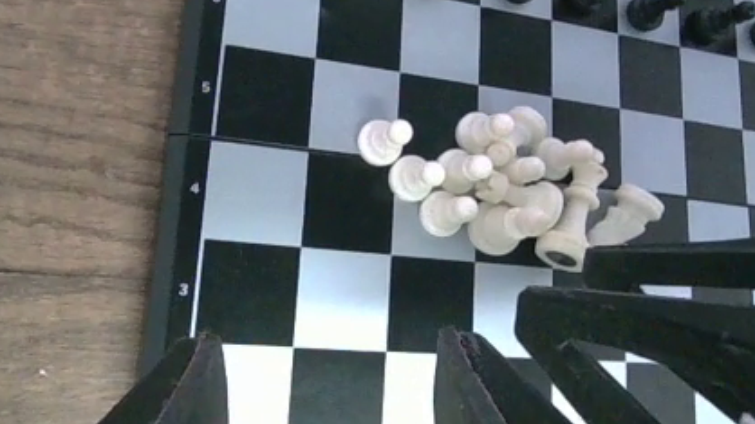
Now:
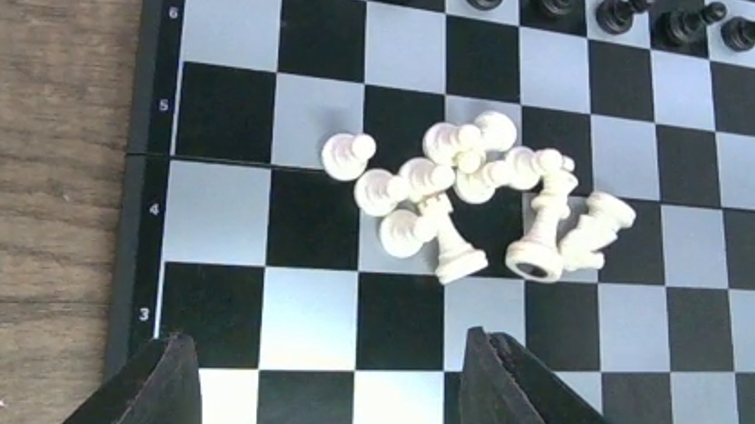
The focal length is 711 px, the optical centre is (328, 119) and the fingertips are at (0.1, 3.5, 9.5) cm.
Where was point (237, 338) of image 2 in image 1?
[273, 315]
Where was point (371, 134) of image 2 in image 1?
[406, 121]
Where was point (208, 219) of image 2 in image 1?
[246, 199]
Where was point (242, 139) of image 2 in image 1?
[281, 123]
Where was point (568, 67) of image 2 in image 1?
[598, 62]
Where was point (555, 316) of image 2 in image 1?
[581, 305]
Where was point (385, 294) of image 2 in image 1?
[417, 278]
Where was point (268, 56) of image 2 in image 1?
[307, 43]
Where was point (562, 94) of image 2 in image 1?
[593, 88]
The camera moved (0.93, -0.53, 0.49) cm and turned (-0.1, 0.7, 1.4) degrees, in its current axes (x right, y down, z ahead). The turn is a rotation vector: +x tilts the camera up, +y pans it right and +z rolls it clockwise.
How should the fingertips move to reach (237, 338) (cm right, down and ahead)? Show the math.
Same point in image 1: (273, 315)
Lens distortion: small
Corrected for the turn = (273, 315) rotated by (0.1, -0.7, -1.4) degrees = (269, 315)
Disparity in x = 269 - 237 = 32 px
Pixels from centre = 269 - 328 = -59 px
Depth = (focal length * move right - pixels from centre * move ahead) / disparity = (711 * 0.93 - (-59) * 0.49) / 32 = (661.23 - (-28.91)) / 32 = 690.14 / 32 = 21.6 cm
Right of the camera = (x - centre x) * depth / focal length = (237 - 328) * 21.6 / 711 = -2.8 cm
Down from the camera = (y - centre y) * depth / focal length = (338 - 119) * 21.6 / 711 = 6.7 cm
Offset = (right, down, depth) - fingertips = (-2.8, 6.7, 21.6) - (0.1, 3.5, 9.5) = (-2.9, 3.2, 12.1) cm
Would closing now pinch that exact spot? no
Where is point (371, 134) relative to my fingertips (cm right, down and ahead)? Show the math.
Same point in image 1: (406, 121)
Lens distortion: small
Corrected for the turn = (406, 121) rotated by (0.1, -0.7, -1.4) degrees = (397, 118)
Disparity in x = 397 - 371 = 26 px
Pixels from centre = 397 - 328 = 69 px
Depth = (focal length * move right - pixels from centre * move ahead) / disparity = (711 * 0.93 - 69 * 0.49) / 26 = (661.23 - 33.81) / 26 = 627.42 / 26 = 24.1 cm
Right of the camera = (x - centre x) * depth / focal length = (371 - 328) * 24.1 / 711 = 1.5 cm
Down from the camera = (y - centre y) * depth / focal length = (134 - 119) * 24.1 / 711 = 0.5 cm
Offset = (right, down, depth) - fingertips = (1.5, 0.5, 24.1) - (0.1, 3.5, 9.5) = (1.4, -3.0, 14.6) cm
Would closing now pinch that exact spot? no
